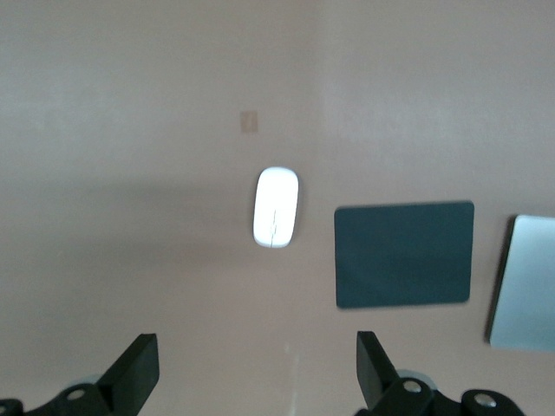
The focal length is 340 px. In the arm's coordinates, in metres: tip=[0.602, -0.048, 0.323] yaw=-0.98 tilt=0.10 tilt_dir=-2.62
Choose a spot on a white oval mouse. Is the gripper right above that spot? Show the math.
White oval mouse: at (278, 182)
Spot straight below the gripper: (274, 213)
Error right in the image ~ 0.008 m
Error up in the image ~ 0.044 m
Image right, in the arm's axes = (cos(yaw), sin(yaw)) = (cos(-0.98), sin(-0.98)) = (0.557, -0.830)
Image up, in the arm's axes = (-sin(yaw), cos(yaw)) = (0.830, 0.557)
Move = error right * image right + error up * image up = 0.008 * (0.557, -0.830) + 0.044 * (0.830, 0.557) = (0.041, 0.018) m
New position = tip + move = (0.602, -0.048) + (0.041, 0.018) = (0.643, -0.030) m
Length of the move = sqrt(0.041**2 + 0.018**2) = 0.045 m
Lined up (within 0.02 m)? 0.045 >= 0.02, so no
